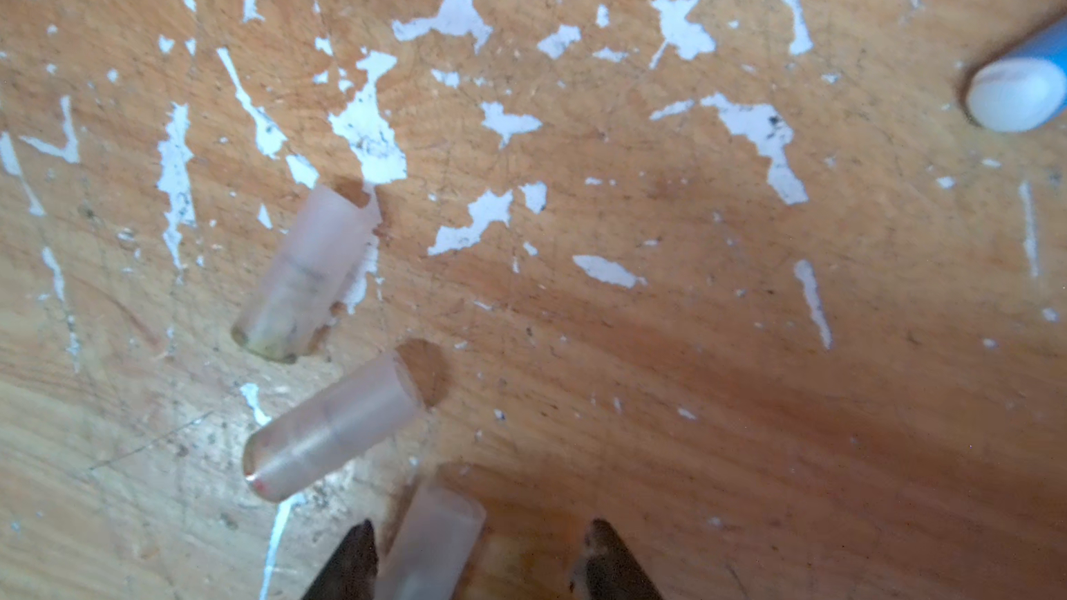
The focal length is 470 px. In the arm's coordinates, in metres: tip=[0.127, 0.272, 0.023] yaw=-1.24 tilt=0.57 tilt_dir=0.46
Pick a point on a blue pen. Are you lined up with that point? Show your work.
Blue pen: at (1009, 110)
Spot straight below the gripper: (478, 533)
Error right in the picture ≈ 0.114 m
Error up in the picture ≈ 0.083 m
Picture right, in the arm's axes = (cos(yaw), sin(yaw)) = (cos(-1.24), sin(-1.24)) = (0.325, -0.946)
Picture up, in the arm's axes = (-sin(yaw), cos(yaw)) = (0.946, 0.325)
Move = error right × picture right + error up × picture up = 0.114 × (0.325, -0.946) + 0.083 × (0.946, 0.325) = (0.116, -0.081) m
Goal = tip + move = (0.127, 0.272) + (0.116, -0.081) = (0.243, 0.191) m
Length of the move = √(0.116² + (-0.081)²) = 0.141 m
Lined up (within 0.02 m)? 0.141 ≥ 0.02, so no
